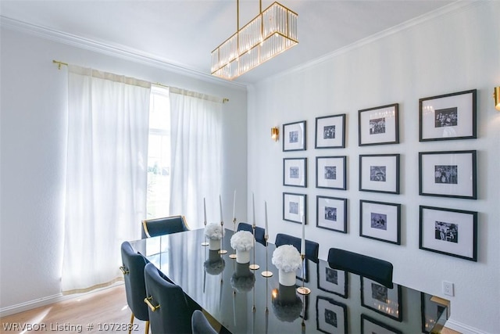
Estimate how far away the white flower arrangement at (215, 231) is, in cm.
209.4
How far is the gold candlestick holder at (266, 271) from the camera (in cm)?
160.9
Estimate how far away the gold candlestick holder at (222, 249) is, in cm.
211.2
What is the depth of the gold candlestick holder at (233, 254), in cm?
193.2
